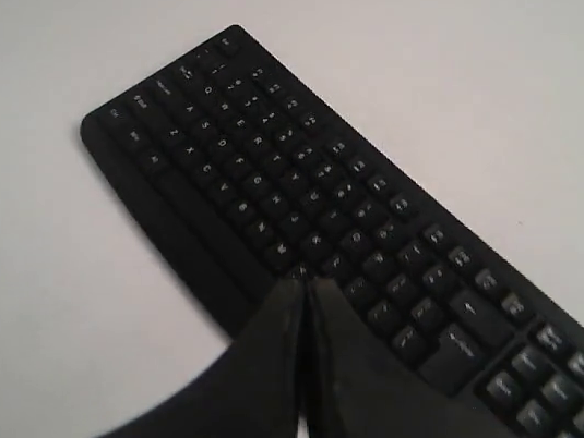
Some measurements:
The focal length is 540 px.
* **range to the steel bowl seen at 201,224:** Not visible.
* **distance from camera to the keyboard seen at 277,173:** 34.3 cm.
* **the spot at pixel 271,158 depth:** 34.9 cm.
